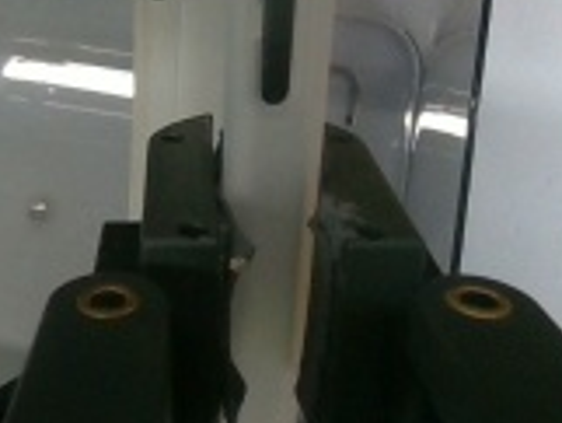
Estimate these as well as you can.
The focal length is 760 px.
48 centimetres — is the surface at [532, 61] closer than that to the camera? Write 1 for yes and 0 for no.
1

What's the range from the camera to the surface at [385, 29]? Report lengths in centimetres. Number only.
24.6

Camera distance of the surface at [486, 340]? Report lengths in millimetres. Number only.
71

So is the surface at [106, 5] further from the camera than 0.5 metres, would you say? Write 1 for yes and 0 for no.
0

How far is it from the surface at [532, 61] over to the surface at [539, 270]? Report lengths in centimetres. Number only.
6.4

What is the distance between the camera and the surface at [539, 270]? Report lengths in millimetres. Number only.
232

